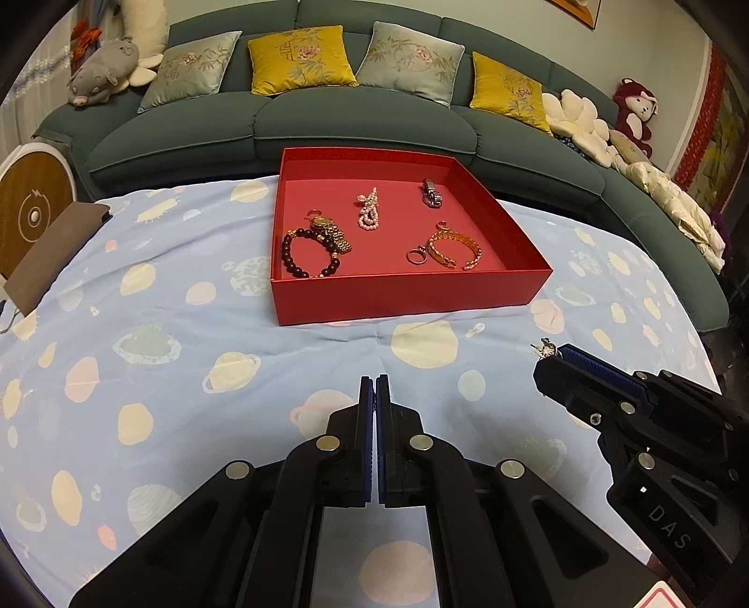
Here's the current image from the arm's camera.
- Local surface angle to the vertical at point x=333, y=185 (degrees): 86°
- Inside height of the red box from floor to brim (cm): 4.7 cm
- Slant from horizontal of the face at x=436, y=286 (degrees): 90°
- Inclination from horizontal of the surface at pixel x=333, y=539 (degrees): 0°
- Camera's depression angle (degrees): 50°
